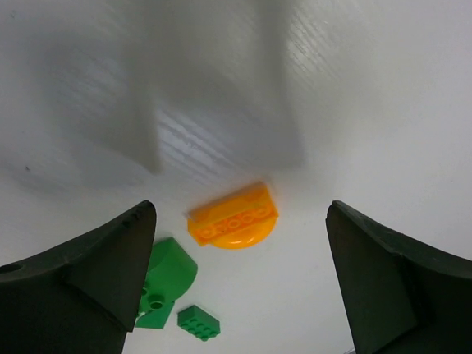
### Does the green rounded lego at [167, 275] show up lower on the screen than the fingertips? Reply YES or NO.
YES.

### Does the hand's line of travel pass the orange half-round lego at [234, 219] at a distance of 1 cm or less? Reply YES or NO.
NO

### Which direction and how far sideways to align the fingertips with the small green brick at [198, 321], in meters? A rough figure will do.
I'd say 0.03 m to the left.

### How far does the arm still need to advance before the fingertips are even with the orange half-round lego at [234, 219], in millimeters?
9 mm.

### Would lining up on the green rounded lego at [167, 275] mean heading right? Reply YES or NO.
NO

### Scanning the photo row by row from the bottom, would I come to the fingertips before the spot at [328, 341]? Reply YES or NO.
NO.

